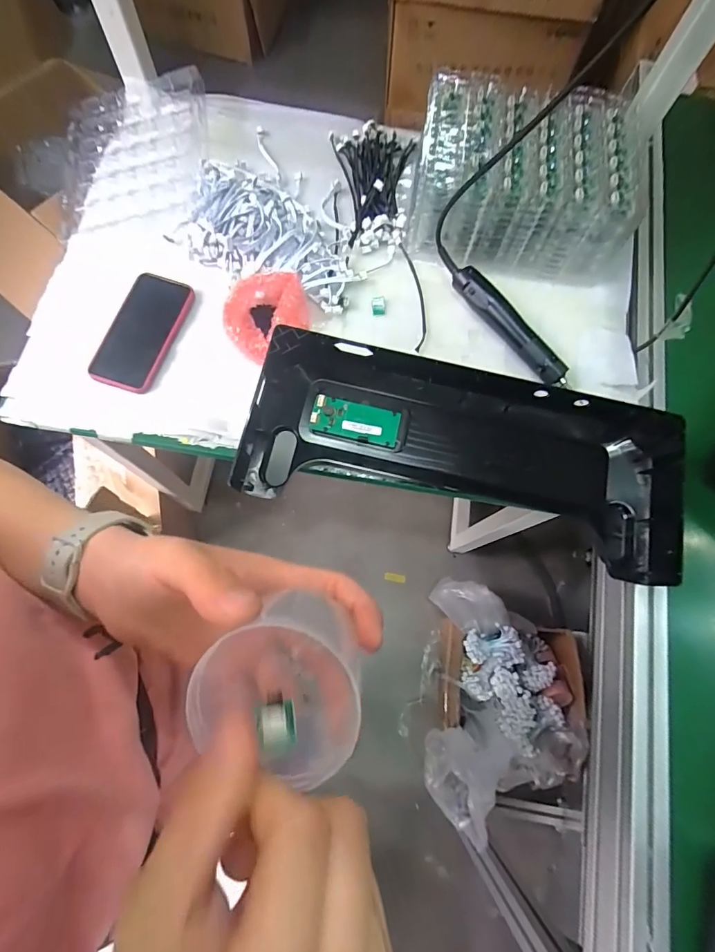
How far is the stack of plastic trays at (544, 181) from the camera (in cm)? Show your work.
Edges: (417, 159), (646, 195)
Physical size across the line of sight ≈ 32.5 cm
Size in pixels = √((646 - 417)² + (195 - 159)²) = 232 px
Focal length ≈ 440 px
Depth = focal length · physical size / size in pixels = 440 · 32.5 / 232 = 61.6 cm
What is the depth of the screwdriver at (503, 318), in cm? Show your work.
Edges: (456, 269), (565, 383)
Physical size across the line of sight ≈ 21.4 cm
Size in pixels = √((565 - 456)² + (383 - 269)²) = 158 px
Depth = focal length · physical size / size in pixels = 440 · 21.4 / 158 = 59.6 cm
